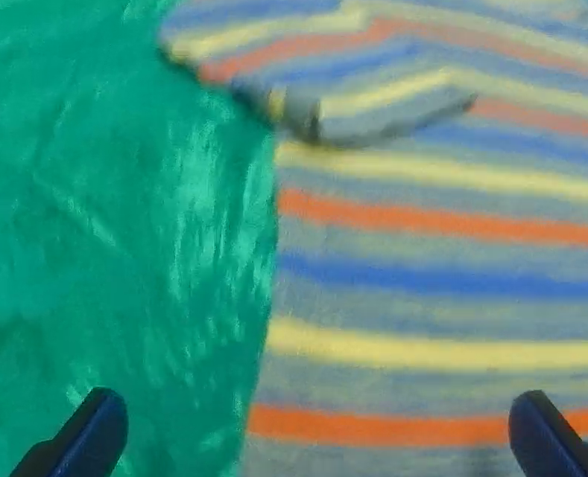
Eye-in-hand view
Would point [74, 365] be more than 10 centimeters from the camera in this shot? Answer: yes
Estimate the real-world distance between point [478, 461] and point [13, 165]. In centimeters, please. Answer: 24.2 centimeters
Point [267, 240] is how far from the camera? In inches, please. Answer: 7.0 inches
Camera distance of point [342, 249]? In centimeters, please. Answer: 17.0 centimeters
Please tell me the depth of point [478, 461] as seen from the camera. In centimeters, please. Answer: 12.8 centimeters
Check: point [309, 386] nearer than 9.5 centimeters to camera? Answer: no
